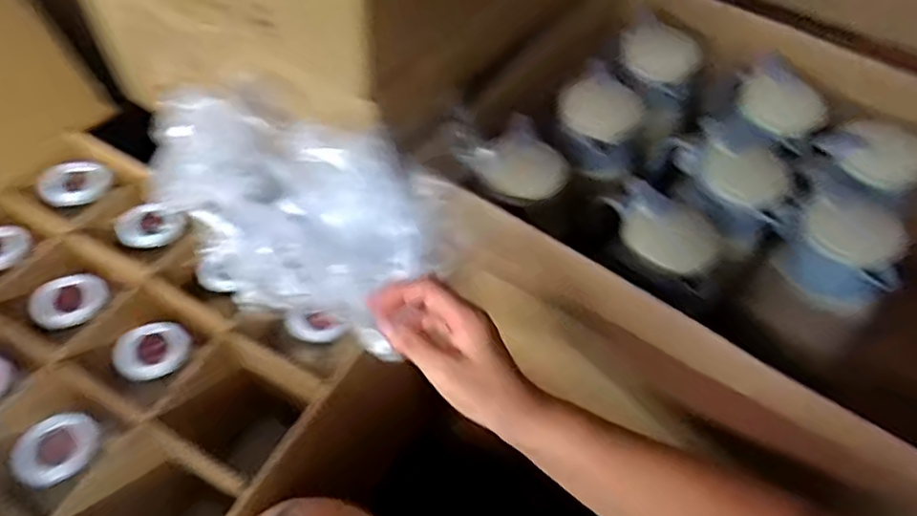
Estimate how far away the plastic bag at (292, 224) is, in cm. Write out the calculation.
Opposite edges: (152, 135), (436, 266)
Physical size ≈ 29.3 cm
Size in pixels = sqrt((436 - 152)^2 + (266 - 135)^2) = 313 px
Focal length ≈ 640 px
Distance = focal length * physical size / size in pixels = 640 * 29.3 / 313 = 59.9 cm
